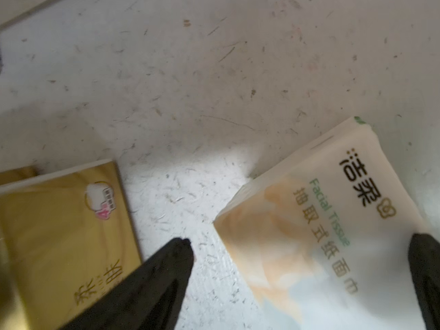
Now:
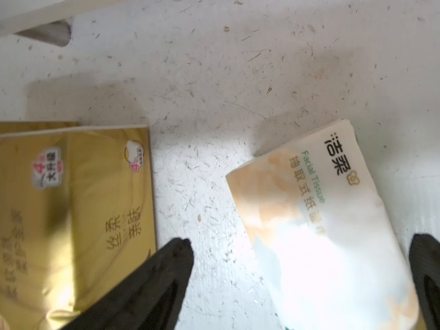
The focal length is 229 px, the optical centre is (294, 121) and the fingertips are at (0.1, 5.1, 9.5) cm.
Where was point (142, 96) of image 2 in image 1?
[100, 124]
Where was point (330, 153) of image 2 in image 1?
[350, 178]
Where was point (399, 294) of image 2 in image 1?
out of view
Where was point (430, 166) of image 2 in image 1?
out of view
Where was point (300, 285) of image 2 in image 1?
out of view
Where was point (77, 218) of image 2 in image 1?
[32, 302]
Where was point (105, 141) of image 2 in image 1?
[54, 195]
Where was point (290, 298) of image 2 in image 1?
out of view
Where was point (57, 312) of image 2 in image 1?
out of view
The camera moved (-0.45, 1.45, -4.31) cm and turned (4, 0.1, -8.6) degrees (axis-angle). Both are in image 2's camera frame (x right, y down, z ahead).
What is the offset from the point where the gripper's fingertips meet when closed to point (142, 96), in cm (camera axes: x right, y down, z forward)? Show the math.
Same point in image 1: (100, 124)
Lens distortion: small
Without the rotation = (100, 124) rotated by (-4, -0.1, 8.6) degrees = (100, 111)
Parallax in x = 100 - 142 = -42 px
Pixels from centre = 100 - 294 = -194 px
Depth = (focal length * move right - pixels from centre * move ahead) / parallax = (229 * (-0.45) - (-194) * (-4.31)) / (-42) = (-103.05 - 836.14) / (-42) = -939.19 / (-42) = 22.4 cm
Right of the camera ~ -15.0 cm
Down from the camera ~ -2.3 cm
From the fingertips = (right, down, depth) - fingertips = (-15.0, -2.3, 22.4) - (0.1, 5.1, 9.5) = (-15.1, -7.4, 12.9) cm
Between the fingers? no
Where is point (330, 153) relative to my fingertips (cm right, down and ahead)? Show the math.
Same point in image 1: (350, 178)
Lens distortion: small
Without the rotation = (350, 178) rotated by (-4, -0.1, 8.6) degrees = (340, 203)
Parallax in y = 203 - 153 = 50 px
Pixels from centre = 203 - 121 = 82 px
Depth = (focal length * move down - pixels from centre * move ahead) / parallax = (229 * 1.45 - 82 * (-4.31)) / 50 = (332.05 - (-353.42)) / 50 = 685.47 / 50 = 13.7 cm
Right of the camera = (x - centre x) * depth / focal length = (330 - 294) * 13.7 / 229 = 2.2 cm
Down from the camera = (y - centre y) * depth / focal length = (153 - 121) * 13.7 / 229 = 1.9 cm
From the fingertips = (right, down, depth) - fingertips = (2.2, 1.9, 13.7) - (0.1, 5.1, 9.5) = (2.1, -3.2, 4.2) cm
Between the fingers? no
